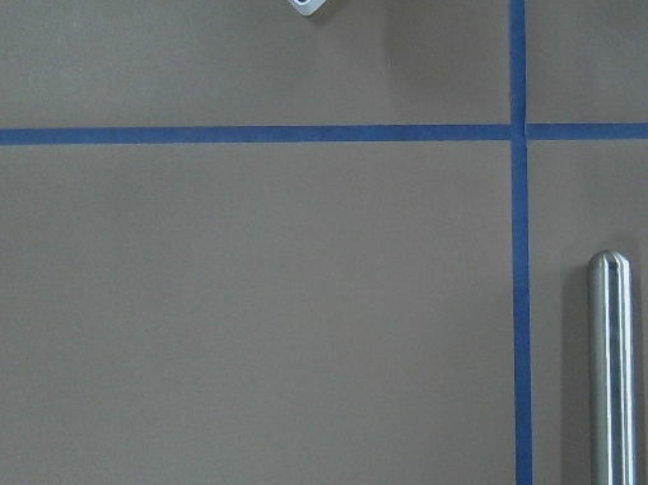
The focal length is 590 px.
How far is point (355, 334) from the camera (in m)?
0.356
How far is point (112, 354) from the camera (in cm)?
35.5
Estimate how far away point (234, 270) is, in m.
0.357
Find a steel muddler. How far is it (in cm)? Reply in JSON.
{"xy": [614, 421], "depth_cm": 34.2}
